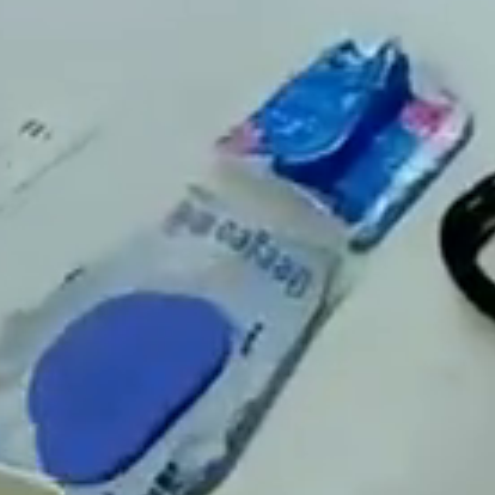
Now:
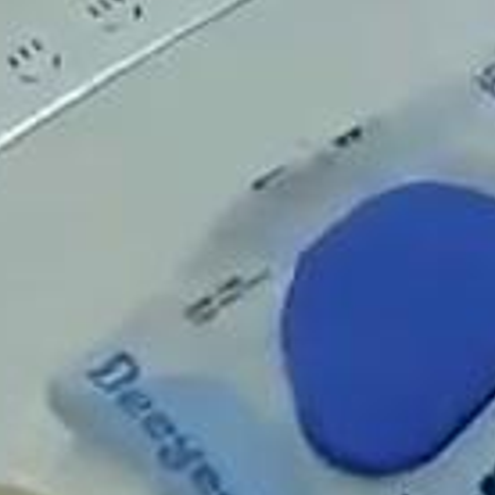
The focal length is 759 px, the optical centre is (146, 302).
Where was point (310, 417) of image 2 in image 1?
[46, 453]
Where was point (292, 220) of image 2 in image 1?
[37, 333]
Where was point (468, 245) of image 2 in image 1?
[152, 331]
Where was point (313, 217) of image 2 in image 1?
[51, 328]
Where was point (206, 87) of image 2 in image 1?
out of view
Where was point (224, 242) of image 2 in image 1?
out of view
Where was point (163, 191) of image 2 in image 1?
out of view
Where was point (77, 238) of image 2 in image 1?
out of view
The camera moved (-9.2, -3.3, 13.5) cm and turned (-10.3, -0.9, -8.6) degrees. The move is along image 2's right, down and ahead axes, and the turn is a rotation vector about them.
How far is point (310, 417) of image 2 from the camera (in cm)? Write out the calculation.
Match in image 1: (46, 453)
Lens distortion: small
With the camera's turn undone = (46, 453) rotated by (10.3, 0.9, 8.6) degrees = (49, 300)
Shift in x = 49 - 310 = -261 px
Pixels from centre = 49 - 146 = -97 px
Depth = (focal length × move right - pixels from centre × move ahead) / shift = (759 × (-9.2) - (-97) × 13.5) / (-261) = (-6982.8 - (-1309.5)) / (-261) = -5673.3 / (-261) = 21.7 cm
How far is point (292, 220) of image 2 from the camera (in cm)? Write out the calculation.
Match in image 1: (37, 333)
Lens distortion: small
With the camera's turn undone = (37, 333) rotated by (10.3, 0.9, 8.6) degrees = (55, 180)
Shift in x = 55 - 292 = -237 px
Pixels from centre = 55 - 146 = -91 px
Depth = (focal length × move right - pixels from centre × move ahead) / shift = (759 × (-9.2) - (-91) × 13.5) / (-237) = (-6982.8 - (-1228.5)) / (-237) = -5754.3 / (-237) = 24.3 cm
